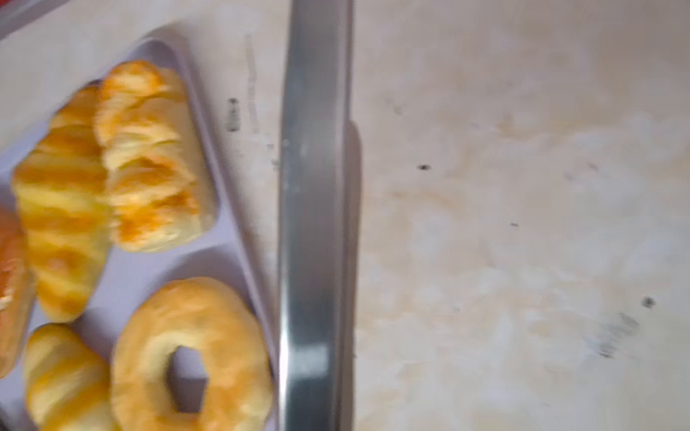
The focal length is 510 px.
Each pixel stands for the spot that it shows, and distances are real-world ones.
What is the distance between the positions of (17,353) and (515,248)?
0.346m

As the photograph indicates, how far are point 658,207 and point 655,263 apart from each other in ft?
0.075

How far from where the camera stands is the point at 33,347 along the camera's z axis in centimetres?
31.4

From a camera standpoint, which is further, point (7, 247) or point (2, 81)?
point (2, 81)

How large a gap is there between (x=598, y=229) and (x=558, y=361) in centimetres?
5.8

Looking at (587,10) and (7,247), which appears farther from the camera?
(7,247)

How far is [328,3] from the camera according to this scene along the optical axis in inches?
2.57

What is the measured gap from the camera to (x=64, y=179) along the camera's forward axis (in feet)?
0.997

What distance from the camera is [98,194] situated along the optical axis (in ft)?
1.019

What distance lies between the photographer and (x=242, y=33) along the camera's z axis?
32.4 cm

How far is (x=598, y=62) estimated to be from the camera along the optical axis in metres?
0.249

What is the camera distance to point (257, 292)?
0.288 m

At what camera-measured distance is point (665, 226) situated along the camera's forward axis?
0.232 metres

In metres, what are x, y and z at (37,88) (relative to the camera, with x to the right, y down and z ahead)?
(-0.257, -0.099, 0.393)

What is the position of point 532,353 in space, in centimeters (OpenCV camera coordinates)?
(8.4, 5.9, 24.3)

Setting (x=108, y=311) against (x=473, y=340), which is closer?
(x=473, y=340)

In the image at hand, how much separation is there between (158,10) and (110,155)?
4.89 inches

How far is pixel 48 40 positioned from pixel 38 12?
3.6 cm

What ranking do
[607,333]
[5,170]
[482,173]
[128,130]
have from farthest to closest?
1. [5,170]
2. [128,130]
3. [482,173]
4. [607,333]

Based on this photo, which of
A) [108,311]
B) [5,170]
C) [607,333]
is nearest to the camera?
[607,333]

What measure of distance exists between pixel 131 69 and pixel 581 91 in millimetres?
245

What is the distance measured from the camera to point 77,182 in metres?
0.305

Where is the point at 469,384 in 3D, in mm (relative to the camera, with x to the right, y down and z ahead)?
(58, 75, 251)
